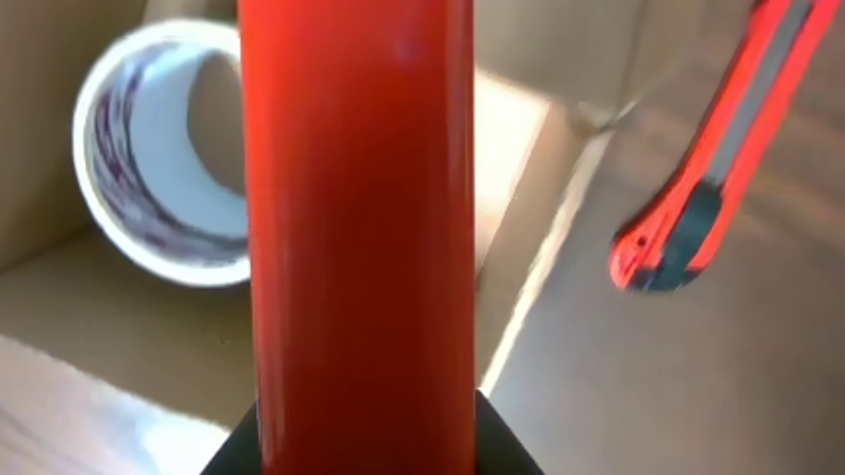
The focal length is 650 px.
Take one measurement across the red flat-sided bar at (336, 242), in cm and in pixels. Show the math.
Real size: about 2.2 cm
Edges: (251, 243), (471, 241)
Apparent size = sqrt((471 - 251)^2 + (243 - 241)^2) = 220 px
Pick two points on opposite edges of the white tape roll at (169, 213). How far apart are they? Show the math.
Real size: about 8.7 cm
Edges: (153, 25), (164, 277)
Apparent size = sqrt((164 - 153)^2 + (277 - 25)^2) = 252 px
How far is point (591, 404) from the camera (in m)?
0.300
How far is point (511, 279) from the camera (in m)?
0.210
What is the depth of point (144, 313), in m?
0.252
